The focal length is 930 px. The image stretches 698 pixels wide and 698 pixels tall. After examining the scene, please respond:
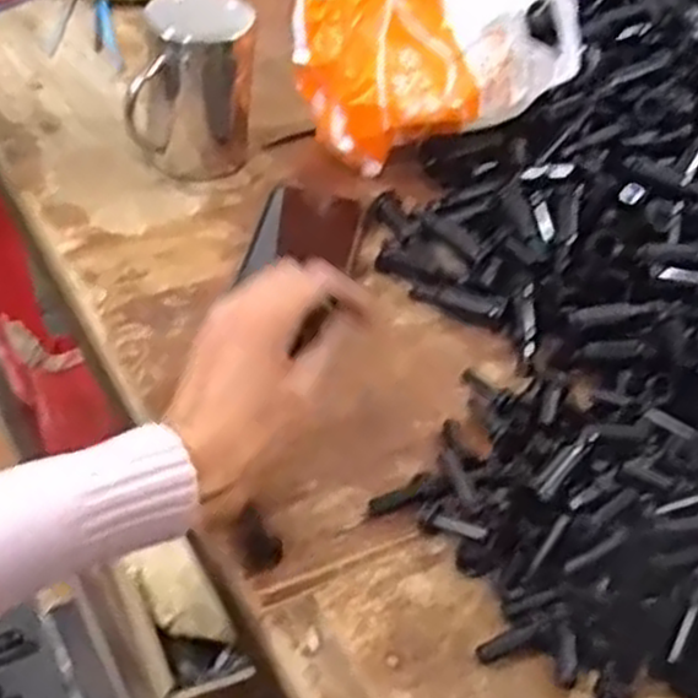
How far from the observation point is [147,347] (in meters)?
0.581

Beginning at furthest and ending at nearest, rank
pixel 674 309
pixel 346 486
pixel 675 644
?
pixel 674 309, pixel 346 486, pixel 675 644

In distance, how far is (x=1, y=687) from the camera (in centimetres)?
114.4

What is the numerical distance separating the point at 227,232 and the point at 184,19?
5.93 inches

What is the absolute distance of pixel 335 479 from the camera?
53.1 centimetres

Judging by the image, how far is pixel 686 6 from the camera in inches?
33.42

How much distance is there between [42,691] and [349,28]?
0.918 m

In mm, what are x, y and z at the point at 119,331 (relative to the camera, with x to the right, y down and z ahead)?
(-147, -11, 589)

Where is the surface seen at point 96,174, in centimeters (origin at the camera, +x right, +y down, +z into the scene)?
(-18.9, -13.1, 68.7)

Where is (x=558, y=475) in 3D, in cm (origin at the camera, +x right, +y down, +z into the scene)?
(11.4, 6.9, 51.7)

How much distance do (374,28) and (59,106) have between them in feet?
0.897

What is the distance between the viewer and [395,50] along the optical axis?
0.665 meters

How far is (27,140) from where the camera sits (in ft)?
2.330

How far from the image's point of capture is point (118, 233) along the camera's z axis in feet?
2.132

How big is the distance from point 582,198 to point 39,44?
0.494 m

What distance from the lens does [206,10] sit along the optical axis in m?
0.638

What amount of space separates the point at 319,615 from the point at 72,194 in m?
0.370

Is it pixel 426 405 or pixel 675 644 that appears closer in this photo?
pixel 675 644

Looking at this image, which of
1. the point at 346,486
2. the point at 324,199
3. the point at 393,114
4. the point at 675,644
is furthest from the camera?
the point at 324,199

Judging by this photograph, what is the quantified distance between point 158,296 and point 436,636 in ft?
0.940

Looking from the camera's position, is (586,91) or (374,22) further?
(586,91)

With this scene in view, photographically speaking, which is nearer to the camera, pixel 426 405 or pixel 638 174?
pixel 426 405

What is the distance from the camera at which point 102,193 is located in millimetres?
675
